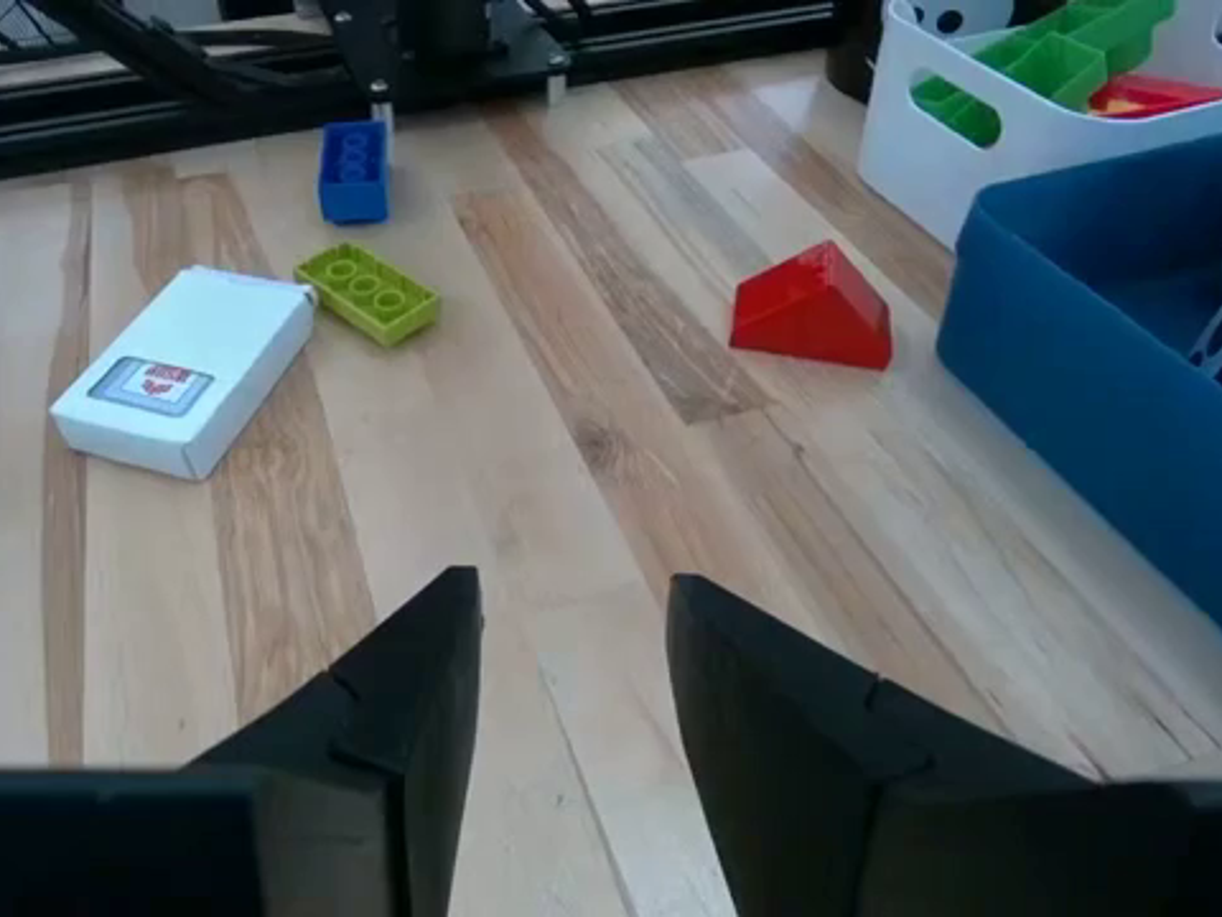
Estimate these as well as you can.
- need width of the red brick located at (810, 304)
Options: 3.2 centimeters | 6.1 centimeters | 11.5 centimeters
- 6.1 centimeters
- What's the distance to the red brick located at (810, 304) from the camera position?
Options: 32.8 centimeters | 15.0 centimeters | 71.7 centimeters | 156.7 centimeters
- 32.8 centimeters
